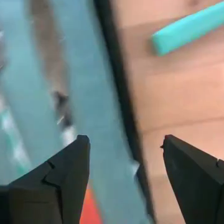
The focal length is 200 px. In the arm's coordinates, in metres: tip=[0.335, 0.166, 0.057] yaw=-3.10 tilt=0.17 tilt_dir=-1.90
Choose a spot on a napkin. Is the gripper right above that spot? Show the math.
Napkin: at (27, 93)
Where the gripper would land: (120, 118)
Offset right in the image ≈ -0.076 m
Offset up in the image ≈ 0.022 m
Image right, in the arm's axes = (cos(yaw), sin(yaw)) = (cos(-3.10), sin(-3.10)) = (-0.999, -0.042)
Image up, in the arm's axes = (-sin(yaw), cos(yaw)) = (0.042, -0.999)
Move = offset right × image right + offset up × image up = -0.076 × (-0.999, -0.042) + 0.022 × (0.042, -0.999) = (0.077, -0.019) m
New position = tip + move = (0.335, 0.166) + (0.077, -0.019) = (0.412, 0.147) m
Distance to move = √(0.077² + (-0.019)²) = 0.079 m
Lined up (within 0.02 m)? 0.079 ≥ 0.02, so no
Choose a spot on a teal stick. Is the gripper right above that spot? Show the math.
Teal stick: at (200, 22)
Where the gripper would land: (120, 118)
Offset right in the image ≈ 0.066 m
Offset up in the image ≈ 0.080 m
Image right, in the arm's axes = (cos(yaw), sin(yaw)) = (cos(-3.10), sin(-3.10)) = (-0.999, -0.042)
Image up, in the arm's axes = (-sin(yaw), cos(yaw)) = (0.042, -0.999)
Move = offset right × image right + offset up × image up = 0.066 × (-0.999, -0.042) + 0.080 × (0.042, -0.999) = (-0.063, -0.083) m
New position = tip + move = (0.335, 0.166) + (-0.063, -0.083) = (0.272, 0.083) m
Distance to move = √((-0.063)² + (-0.083)²) = 0.104 m
Lined up (within 0.02 m)? 0.104 ≥ 0.02, so no
